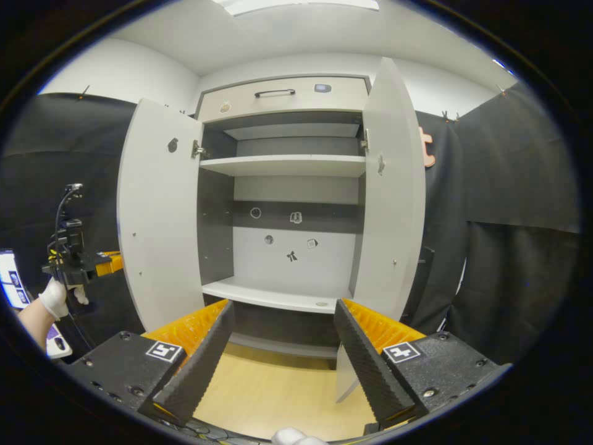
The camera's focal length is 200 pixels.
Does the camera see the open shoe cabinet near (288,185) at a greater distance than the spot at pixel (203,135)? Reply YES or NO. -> YES
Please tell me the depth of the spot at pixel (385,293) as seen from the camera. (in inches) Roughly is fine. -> It's 10 in away.
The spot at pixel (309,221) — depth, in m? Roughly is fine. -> Roughly 0.80 m.
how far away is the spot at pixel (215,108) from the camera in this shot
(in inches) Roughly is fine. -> Close to 19 in.
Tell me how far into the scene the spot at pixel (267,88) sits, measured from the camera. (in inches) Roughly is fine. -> Somewhere near 18 in.
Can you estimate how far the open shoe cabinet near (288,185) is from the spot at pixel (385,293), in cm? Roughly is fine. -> Just about 63 cm.
